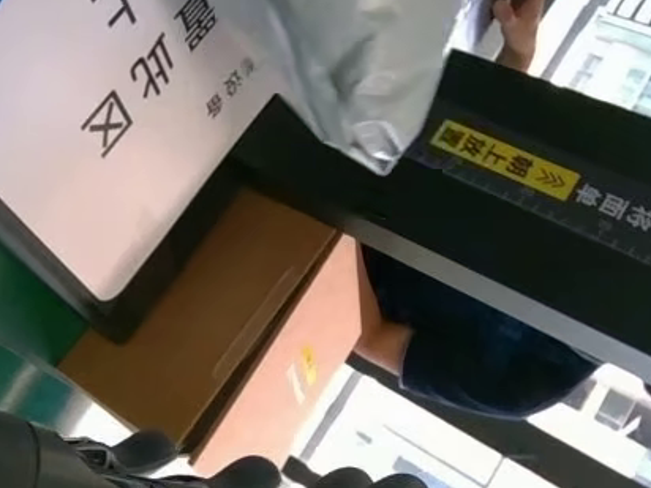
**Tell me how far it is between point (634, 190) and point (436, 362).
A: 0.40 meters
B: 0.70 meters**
B

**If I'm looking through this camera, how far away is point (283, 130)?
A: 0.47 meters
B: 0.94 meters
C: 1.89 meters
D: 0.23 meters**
A

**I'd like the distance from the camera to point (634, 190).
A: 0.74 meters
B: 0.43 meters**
B

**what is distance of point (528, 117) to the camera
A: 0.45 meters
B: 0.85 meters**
A

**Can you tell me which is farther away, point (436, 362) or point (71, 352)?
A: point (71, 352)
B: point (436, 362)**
B

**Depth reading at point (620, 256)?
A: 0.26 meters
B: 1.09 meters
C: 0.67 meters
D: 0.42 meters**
D

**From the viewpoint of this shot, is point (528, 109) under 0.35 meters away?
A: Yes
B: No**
B

